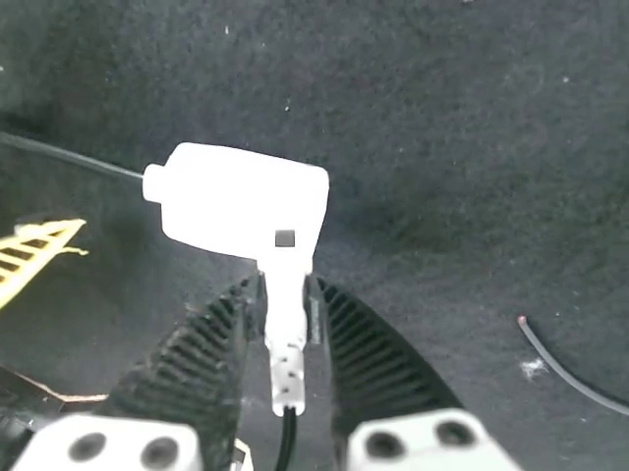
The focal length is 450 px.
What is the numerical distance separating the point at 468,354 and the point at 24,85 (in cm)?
18.5

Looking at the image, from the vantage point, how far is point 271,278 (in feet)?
0.389

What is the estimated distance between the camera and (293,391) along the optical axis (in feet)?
0.406

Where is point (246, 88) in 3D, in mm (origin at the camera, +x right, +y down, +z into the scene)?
(-18, -41, 129)

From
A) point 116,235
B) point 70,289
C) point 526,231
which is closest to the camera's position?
point 526,231

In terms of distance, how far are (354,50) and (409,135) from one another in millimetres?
29

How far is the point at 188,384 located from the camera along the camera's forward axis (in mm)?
84

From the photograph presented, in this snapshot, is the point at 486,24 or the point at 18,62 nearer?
the point at 486,24

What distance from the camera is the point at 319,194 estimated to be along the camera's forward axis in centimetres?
13.8

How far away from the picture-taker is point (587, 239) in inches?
5.64

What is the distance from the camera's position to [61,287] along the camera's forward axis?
190 millimetres

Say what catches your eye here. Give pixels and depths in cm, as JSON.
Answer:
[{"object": "white two-prong plug", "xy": [286, 338], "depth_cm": 12.0}, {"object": "socket", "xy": [246, 206], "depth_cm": 13.5}]

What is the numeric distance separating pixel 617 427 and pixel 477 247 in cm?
12.3

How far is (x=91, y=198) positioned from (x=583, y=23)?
0.519 ft

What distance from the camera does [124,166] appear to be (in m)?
0.150

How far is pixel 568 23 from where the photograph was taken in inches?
4.30

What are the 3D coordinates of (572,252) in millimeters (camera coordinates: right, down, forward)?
(86, 7, 147)
